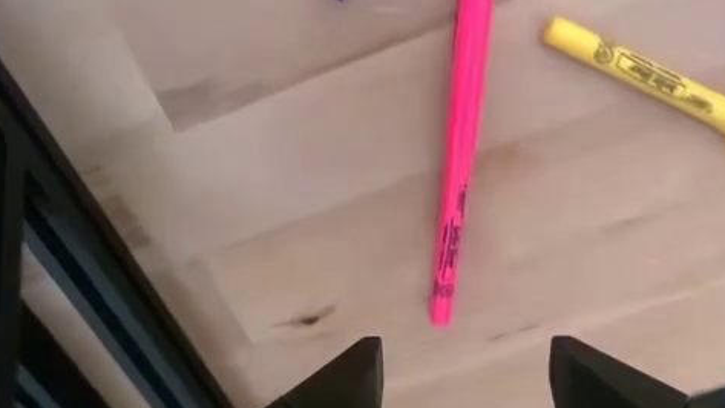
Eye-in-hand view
<question>With the camera turned upside down around its lens axis, which side of the black frame rail near (69,258) would the yellow marker near (698,102) be on, right or left?</question>
<answer>left</answer>
<question>If the image were mirrored left-to-right, which side would the pink marker near (454,149) be on relative to the black frame rail near (69,258), right or left?</question>
<answer>left</answer>
<question>To push the yellow marker near (698,102) toward the gripper, which side of it should your hand go on, left or right, as seen from the camera?</question>
<answer>right</answer>
<question>If the photo is rotated 90 degrees clockwise, which ends up farther right: the black frame rail near (69,258) or the yellow marker near (698,102)?</question>
<answer>the yellow marker</answer>
